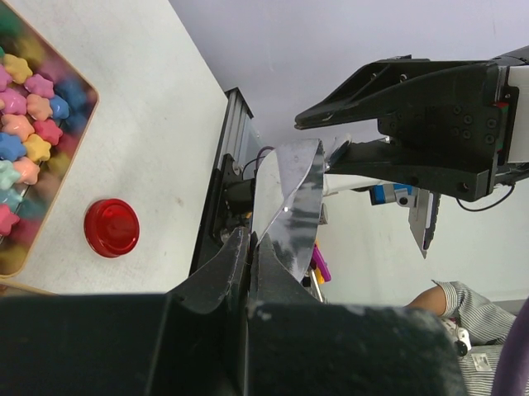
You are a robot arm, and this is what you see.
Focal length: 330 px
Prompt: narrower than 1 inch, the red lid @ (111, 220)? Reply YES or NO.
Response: NO

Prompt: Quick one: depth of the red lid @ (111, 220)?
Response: The depth is 13.4 inches.

